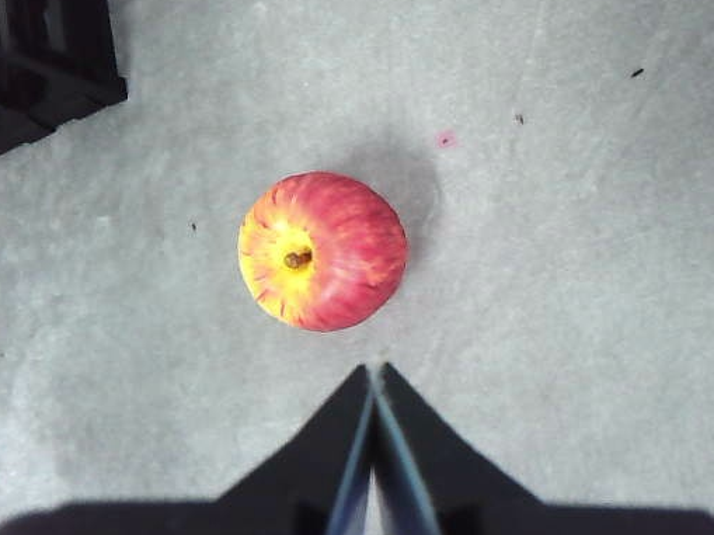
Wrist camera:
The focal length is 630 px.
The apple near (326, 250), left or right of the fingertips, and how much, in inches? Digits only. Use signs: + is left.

+0.8

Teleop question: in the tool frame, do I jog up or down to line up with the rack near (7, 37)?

up

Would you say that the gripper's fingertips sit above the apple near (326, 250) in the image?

no

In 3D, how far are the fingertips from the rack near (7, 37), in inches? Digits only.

12.6

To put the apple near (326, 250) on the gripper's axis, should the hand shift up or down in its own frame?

down

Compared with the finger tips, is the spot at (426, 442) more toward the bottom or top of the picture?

bottom

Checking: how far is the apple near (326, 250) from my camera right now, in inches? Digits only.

10.5

